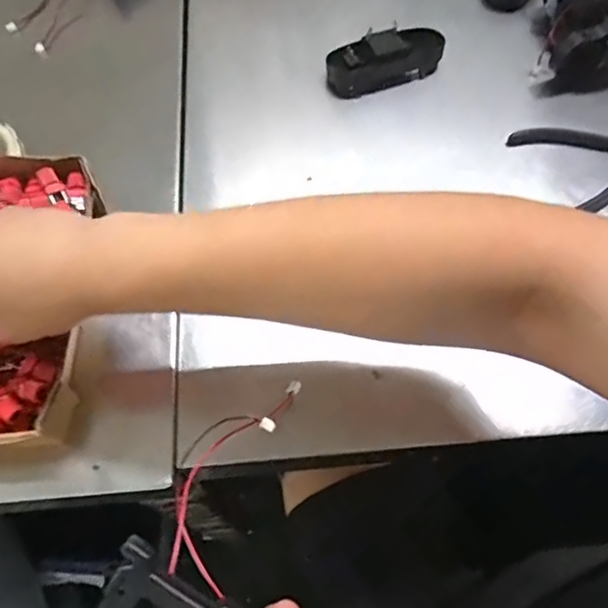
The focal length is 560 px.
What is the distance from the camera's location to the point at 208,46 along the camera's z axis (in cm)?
56.5

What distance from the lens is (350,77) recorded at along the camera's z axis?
1.753 feet

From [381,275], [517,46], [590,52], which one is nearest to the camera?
[381,275]

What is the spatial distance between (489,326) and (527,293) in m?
0.030

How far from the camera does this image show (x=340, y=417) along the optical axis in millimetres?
489

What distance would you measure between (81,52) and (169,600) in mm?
555

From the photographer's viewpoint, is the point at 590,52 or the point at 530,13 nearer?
the point at 590,52

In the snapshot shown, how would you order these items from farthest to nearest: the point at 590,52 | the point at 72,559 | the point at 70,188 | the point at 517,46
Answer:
1. the point at 72,559
2. the point at 517,46
3. the point at 590,52
4. the point at 70,188

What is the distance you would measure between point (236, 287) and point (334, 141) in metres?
0.304

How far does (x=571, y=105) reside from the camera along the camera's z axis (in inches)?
21.80

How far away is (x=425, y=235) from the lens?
286 mm

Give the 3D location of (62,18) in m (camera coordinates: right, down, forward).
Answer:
(-0.259, -0.306, 0.600)

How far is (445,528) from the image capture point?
1.456 feet

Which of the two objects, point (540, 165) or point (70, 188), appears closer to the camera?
point (70, 188)

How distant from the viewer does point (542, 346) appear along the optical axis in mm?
283

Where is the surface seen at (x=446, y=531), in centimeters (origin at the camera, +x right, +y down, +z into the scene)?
(11.3, 18.0, 44.3)

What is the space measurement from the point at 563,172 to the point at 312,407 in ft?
1.038

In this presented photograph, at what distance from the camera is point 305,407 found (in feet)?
1.632

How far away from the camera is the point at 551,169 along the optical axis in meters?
0.523

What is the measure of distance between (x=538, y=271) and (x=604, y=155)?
1.008 feet

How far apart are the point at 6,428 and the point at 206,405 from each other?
17.3 centimetres

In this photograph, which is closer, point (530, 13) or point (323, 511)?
point (323, 511)

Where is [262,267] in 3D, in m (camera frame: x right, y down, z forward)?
(-0.023, -0.020, 0.307)
